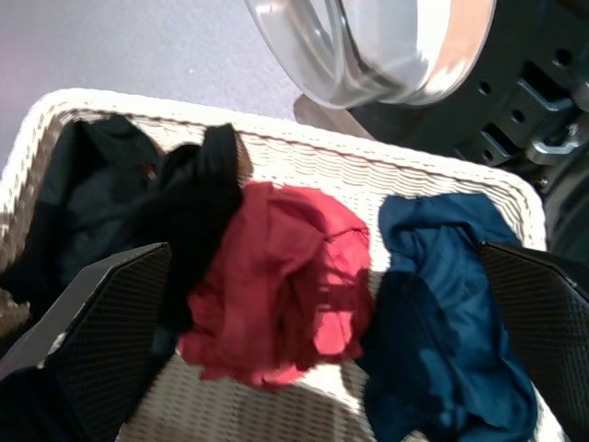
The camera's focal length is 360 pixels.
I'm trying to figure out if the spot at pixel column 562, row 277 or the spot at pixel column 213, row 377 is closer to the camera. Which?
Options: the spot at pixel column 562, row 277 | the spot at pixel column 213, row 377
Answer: the spot at pixel column 562, row 277
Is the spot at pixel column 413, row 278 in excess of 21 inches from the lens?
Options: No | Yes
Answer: No
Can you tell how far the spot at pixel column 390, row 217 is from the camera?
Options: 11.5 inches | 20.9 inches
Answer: 11.5 inches
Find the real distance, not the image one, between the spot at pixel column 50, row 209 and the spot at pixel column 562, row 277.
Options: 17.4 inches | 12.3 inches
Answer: 12.3 inches
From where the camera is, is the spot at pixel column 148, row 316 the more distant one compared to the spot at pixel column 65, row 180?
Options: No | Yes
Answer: No
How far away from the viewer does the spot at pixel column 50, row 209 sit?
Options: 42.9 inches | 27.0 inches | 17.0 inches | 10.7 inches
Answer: 10.7 inches
